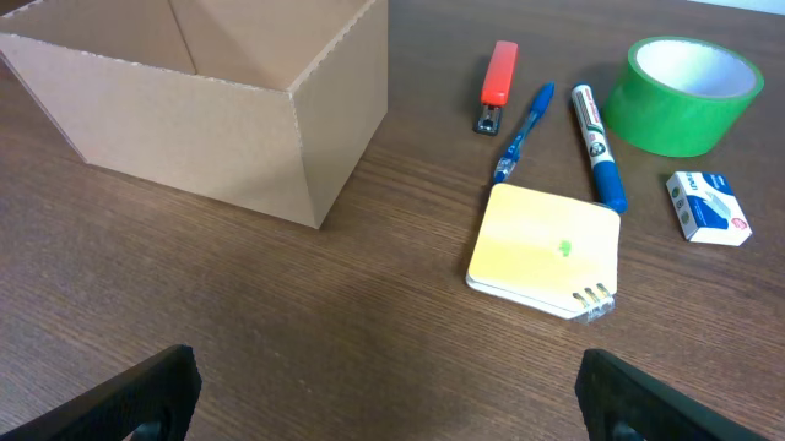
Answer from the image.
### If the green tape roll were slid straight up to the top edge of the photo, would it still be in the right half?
yes

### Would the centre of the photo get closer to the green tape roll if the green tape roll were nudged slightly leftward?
yes

